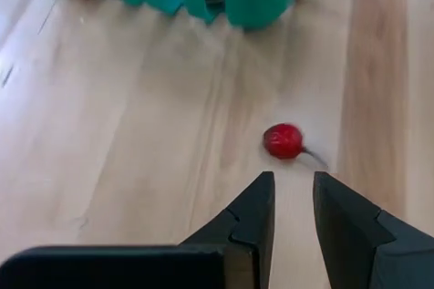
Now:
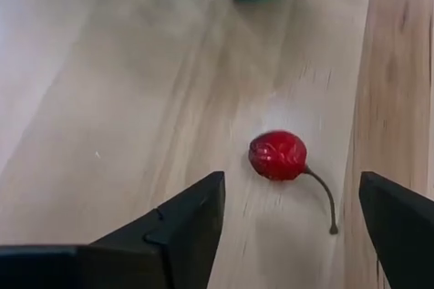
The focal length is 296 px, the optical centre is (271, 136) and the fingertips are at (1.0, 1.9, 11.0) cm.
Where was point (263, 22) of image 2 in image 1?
[267, 46]
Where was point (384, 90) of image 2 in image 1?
[366, 87]
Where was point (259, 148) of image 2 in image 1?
[270, 136]
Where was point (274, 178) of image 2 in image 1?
[283, 157]
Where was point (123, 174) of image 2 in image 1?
[178, 163]
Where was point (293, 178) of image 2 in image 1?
[295, 156]
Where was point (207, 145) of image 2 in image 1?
[233, 139]
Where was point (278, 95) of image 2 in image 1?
[282, 98]
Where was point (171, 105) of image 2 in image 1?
[205, 115]
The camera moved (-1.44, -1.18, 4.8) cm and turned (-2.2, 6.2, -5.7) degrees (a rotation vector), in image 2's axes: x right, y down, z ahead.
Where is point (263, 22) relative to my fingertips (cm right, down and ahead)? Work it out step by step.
In image 1: (267, 46)
Lens distortion: small
With the camera's turn undone = (267, 46) rotated by (2.2, -6.2, 5.7) degrees = (244, 31)
Parallax in x = 244 - 263 = -19 px
Pixels from centre = 244 - 271 = -27 px
Depth = (focal length × move right - pixels from centre × move ahead) / parallax = (296 × (-1.44) - (-27) × 4.8) / (-19) = (-426.24 - (-129.6)) / (-19) = -296.64 / (-19) = 15.6 cm
Right of the camera = (x - centre x) × depth / focal length = (263 - 271) × 15.6 / 296 = -0.4 cm
Down from the camera = (y - centre y) × depth / focal length = (22 - 136) × 15.6 / 296 = -6.0 cm
From the fingertips = (right, down, depth) - fingertips = (-0.4, -6.0, 15.6) - (1.0, 1.9, 11.0) = (-1.4, -7.9, 4.6) cm
Between the fingers? no
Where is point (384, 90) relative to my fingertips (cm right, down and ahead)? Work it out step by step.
In image 1: (366, 87)
Lens distortion: small
With the camera's turn undone = (366, 87) rotated by (2.2, -6.2, 5.7) degrees = (337, 85)
Parallax in x = 337 - 384 = -47 px
Pixels from centre = 337 - 271 = 66 px
Depth = (focal length × move right - pixels from centre × move ahead) / parallax = (296 × (-1.44) - 66 × 4.8) / (-47) = (-426.24 - 316.8) / (-47) = -743.04 / (-47) = 15.8 cm
Right of the camera = (x - centre x) × depth / focal length = (384 - 271) × 15.8 / 296 = 6.0 cm
Down from the camera = (y - centre y) × depth / focal length = (90 - 136) × 15.8 / 296 = -2.5 cm
From the fingertips = (right, down, depth) - fingertips = (6.0, -2.5, 15.8) - (1.0, 1.9, 11.0) = (5.0, -4.4, 4.8) cm
Between the fingers? no
